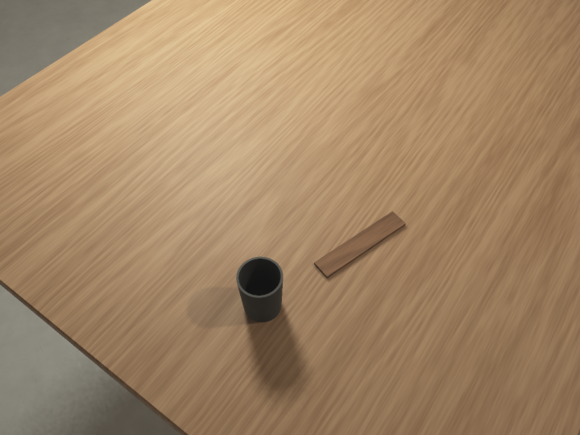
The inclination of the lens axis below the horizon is 54 degrees.
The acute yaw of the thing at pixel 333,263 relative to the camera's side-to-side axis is 37 degrees.
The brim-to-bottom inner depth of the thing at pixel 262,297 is 2.3 inches.
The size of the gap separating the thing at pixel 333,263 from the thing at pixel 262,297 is 2.2 inches.
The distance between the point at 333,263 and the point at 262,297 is 4.7 inches.
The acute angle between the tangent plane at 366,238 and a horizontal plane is 0 degrees.
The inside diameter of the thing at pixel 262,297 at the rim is 1.6 inches.
